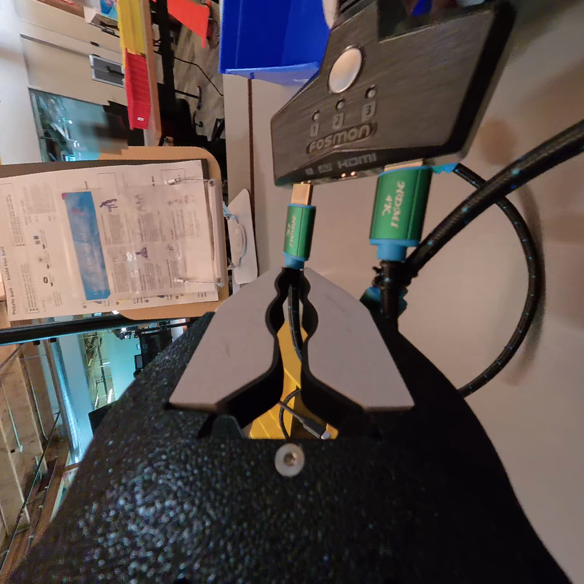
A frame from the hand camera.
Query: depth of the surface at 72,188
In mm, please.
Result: 475
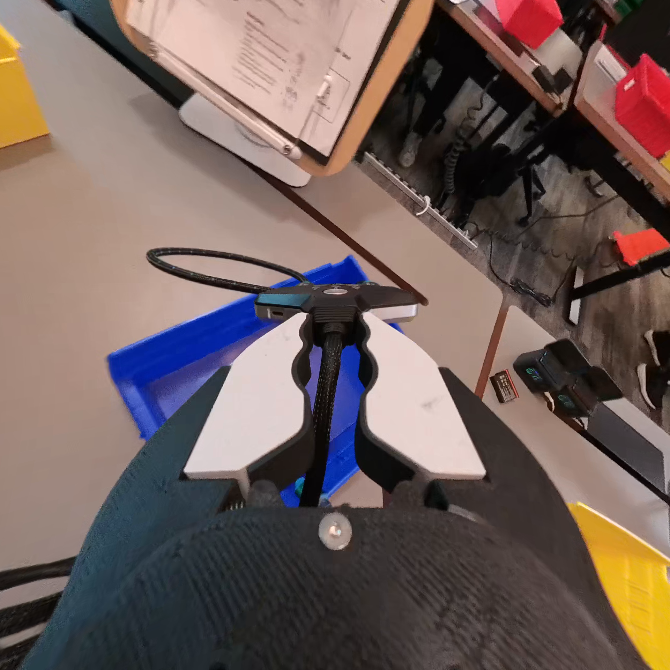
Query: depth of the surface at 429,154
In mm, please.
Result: 1931
